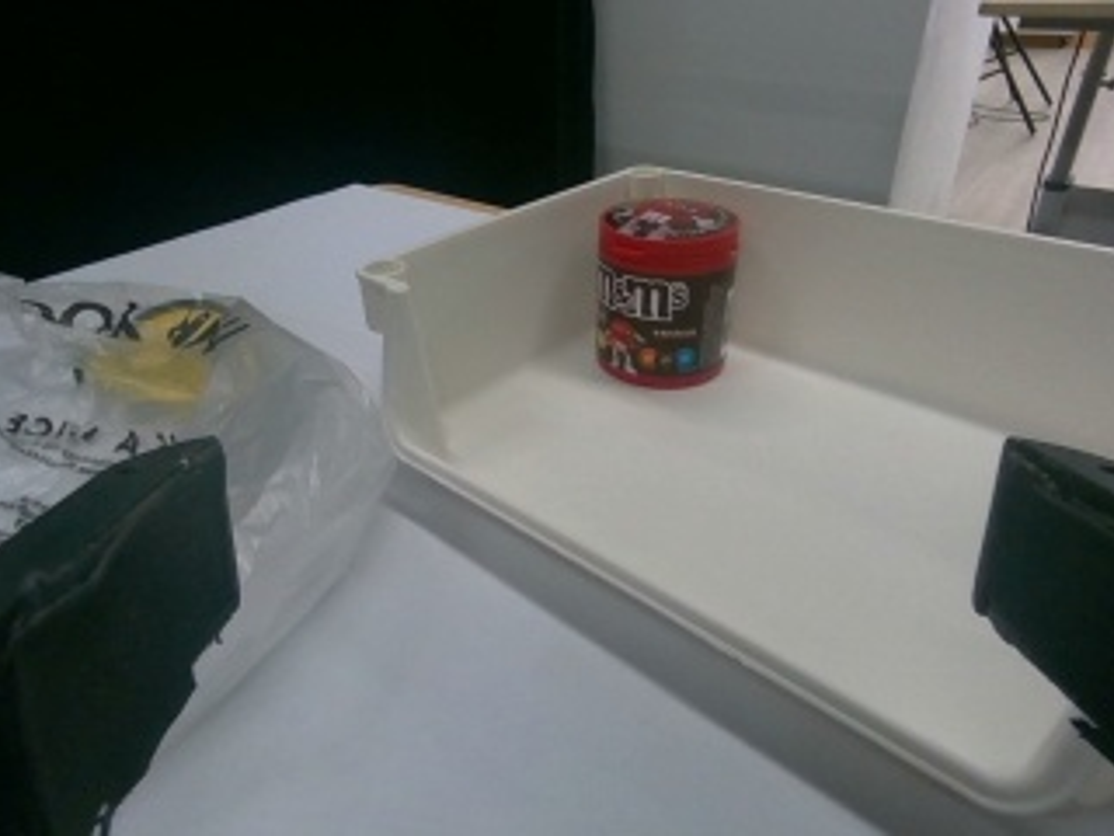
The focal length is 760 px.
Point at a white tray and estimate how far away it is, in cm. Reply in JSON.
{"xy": [767, 496], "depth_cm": 29.3}
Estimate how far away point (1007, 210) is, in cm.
245.8
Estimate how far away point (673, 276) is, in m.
0.330
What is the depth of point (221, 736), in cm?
21.3
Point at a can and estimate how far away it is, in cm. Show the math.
Location: (670, 235)
Endpoints: (660, 388), (671, 200)
Size in the image = sqrt((671 - 660)^2 + (388 - 200)^2) = 188 px
Actual size ≈ 8.7 cm
Depth = focal length * actual size / size in the image = 760 * 8.7 / 188 = 35.2 cm
